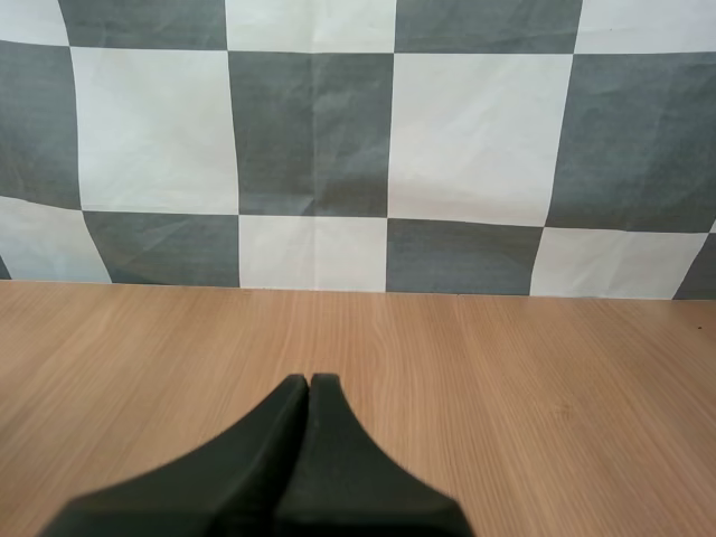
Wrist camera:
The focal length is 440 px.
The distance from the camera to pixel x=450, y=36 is 37.9 cm.
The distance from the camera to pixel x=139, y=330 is 39.2 cm.
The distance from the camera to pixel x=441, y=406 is 32.0 cm.
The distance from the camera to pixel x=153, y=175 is 43.9 cm.
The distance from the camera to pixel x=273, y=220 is 45.2 cm.
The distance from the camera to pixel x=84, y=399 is 31.5 cm.
